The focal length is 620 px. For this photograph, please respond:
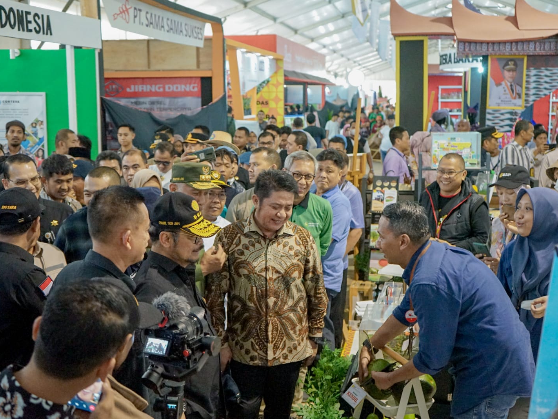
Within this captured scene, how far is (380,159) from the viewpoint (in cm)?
1521

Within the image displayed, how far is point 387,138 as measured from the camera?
12339mm

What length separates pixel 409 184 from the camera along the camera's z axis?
25.7ft

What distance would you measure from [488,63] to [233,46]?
17.1 feet

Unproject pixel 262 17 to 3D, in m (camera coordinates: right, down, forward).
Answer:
(-0.54, -6.18, 19.95)

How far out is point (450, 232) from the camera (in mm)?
4653

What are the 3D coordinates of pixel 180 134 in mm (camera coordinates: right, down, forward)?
(-1538, -1177, 9660)

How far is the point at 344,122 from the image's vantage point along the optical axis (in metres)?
19.7

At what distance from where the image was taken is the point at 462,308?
2.42 metres

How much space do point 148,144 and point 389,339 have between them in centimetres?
692

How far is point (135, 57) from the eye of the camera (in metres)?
11.4

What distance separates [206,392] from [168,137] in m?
5.91

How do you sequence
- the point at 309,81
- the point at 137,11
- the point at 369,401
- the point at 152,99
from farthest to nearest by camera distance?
the point at 309,81 > the point at 152,99 > the point at 137,11 > the point at 369,401

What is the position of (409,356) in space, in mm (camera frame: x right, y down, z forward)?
(688, 775, 3262)

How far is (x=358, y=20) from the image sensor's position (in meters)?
10.3

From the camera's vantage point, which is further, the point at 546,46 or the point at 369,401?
the point at 546,46

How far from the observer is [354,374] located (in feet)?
11.2

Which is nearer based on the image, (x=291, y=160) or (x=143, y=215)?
(x=143, y=215)

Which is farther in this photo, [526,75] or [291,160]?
[526,75]

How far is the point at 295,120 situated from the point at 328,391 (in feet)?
28.6

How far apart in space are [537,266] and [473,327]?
746 millimetres

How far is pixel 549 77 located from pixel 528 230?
35.3 feet

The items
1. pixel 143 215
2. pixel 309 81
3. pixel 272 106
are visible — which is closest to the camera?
pixel 143 215
